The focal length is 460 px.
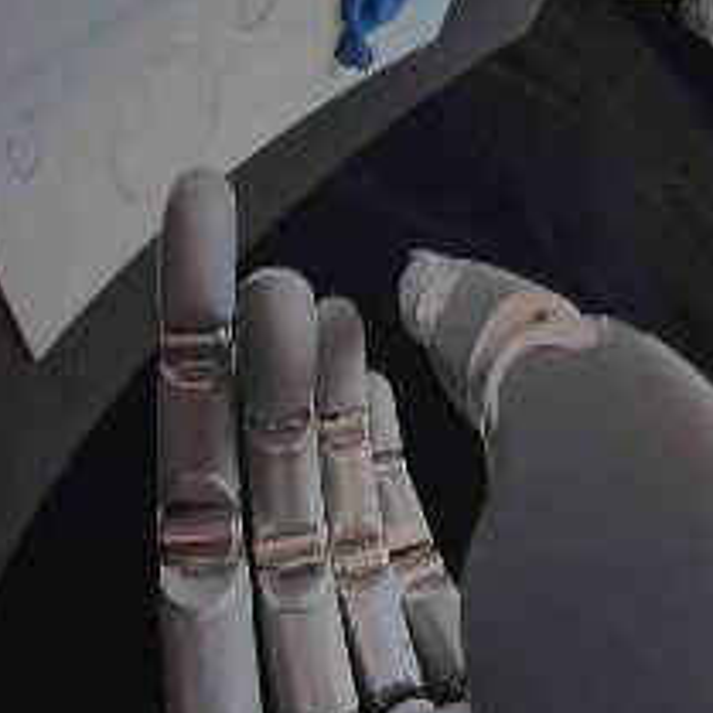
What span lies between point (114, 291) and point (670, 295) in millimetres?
1404

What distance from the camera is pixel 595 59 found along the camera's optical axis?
167.1 cm

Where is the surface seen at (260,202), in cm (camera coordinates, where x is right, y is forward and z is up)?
(-7.5, 35.5, 9.3)

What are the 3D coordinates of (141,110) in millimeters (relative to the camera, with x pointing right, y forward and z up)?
(-98, 192, 85)

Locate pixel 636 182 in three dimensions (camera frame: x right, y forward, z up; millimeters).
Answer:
(931, 1364, 521)

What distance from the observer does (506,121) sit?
122.4 cm

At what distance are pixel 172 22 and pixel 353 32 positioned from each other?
5.51 inches

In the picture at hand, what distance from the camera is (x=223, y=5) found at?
0.634 feet

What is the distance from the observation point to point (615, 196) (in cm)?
127.2

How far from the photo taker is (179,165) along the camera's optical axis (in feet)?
0.78

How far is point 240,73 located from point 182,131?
0.04 m

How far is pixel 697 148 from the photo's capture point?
1.76 metres

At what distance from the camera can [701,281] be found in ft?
4.14

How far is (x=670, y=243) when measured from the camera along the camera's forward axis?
1283 mm

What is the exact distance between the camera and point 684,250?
51.22 inches
